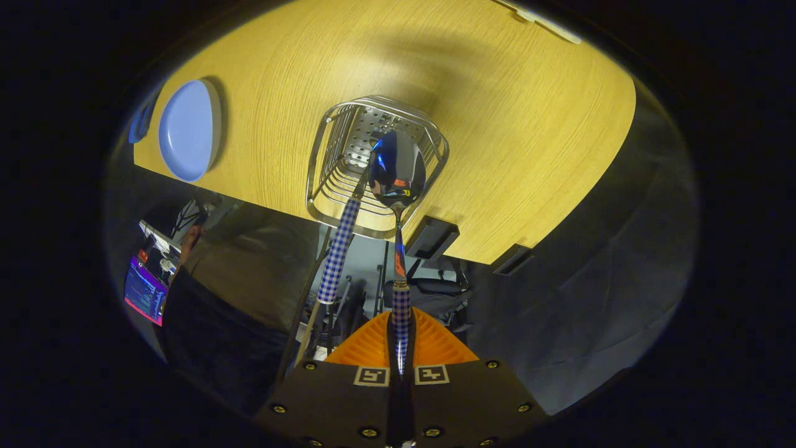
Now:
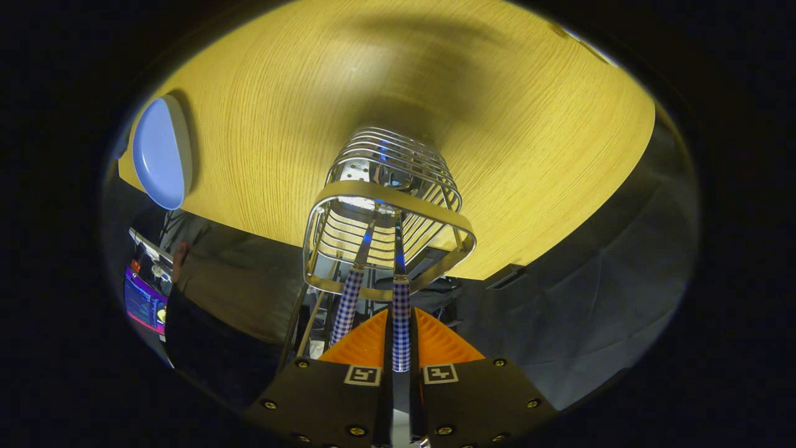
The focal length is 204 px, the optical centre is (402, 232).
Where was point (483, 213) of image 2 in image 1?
[478, 180]
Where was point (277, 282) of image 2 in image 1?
[284, 267]
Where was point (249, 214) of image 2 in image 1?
[265, 186]
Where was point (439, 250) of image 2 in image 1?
[441, 223]
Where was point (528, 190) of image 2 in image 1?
[518, 156]
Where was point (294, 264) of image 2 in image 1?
[306, 253]
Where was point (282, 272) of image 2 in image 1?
[294, 260]
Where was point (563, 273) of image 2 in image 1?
[573, 267]
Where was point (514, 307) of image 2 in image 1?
[526, 306]
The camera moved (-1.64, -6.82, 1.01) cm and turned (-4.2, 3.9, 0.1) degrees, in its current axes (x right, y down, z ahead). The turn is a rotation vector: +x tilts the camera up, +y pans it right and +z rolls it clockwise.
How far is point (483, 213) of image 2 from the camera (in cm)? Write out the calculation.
Match in image 1: (478, 180)
Lens distortion: too large to triangulate
Estimated depth ≈ 23.2 cm
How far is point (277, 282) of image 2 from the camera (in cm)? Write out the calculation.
Match in image 1: (284, 267)
Lens distortion: too large to triangulate
Estimated depth ≈ 39.8 cm
